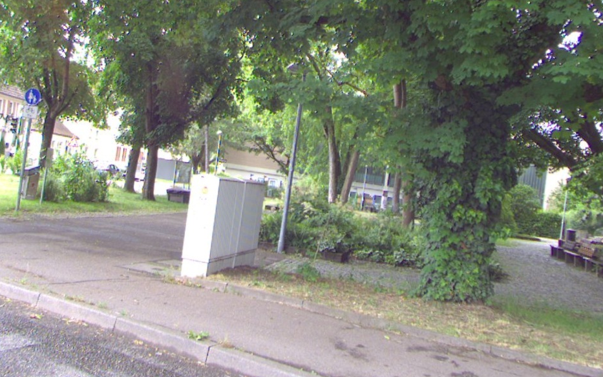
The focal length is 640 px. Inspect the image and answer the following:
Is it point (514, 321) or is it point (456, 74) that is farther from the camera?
point (514, 321)

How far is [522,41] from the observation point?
8.45 m

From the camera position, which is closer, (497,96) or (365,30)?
(365,30)

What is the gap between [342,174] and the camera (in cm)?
4345

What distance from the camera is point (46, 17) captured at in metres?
12.1

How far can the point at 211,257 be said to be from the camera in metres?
8.32

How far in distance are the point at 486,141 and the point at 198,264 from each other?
4.09m

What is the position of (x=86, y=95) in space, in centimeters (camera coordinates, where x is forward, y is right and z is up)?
(3152, -1095, 457)

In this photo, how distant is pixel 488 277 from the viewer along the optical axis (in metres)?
8.74

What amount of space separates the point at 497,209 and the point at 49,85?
27108mm

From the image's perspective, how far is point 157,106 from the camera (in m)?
26.7

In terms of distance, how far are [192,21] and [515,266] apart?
12423 millimetres

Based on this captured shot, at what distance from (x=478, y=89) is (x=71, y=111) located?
25908 millimetres

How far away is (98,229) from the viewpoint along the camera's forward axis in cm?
1387

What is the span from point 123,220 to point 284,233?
5.22m

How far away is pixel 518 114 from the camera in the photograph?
866 centimetres

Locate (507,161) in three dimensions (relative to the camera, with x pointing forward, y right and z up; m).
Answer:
(8.46, 2.63, 0.34)

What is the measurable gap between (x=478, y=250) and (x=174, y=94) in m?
18.7

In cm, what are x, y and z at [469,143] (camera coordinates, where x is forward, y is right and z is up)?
(755, 192, 51)

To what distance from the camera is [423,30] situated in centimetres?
677

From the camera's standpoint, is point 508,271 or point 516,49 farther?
point 508,271

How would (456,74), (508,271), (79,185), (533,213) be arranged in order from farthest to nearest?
1. (533,213)
2. (79,185)
3. (508,271)
4. (456,74)

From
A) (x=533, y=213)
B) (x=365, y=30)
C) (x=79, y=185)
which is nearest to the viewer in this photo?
(x=365, y=30)
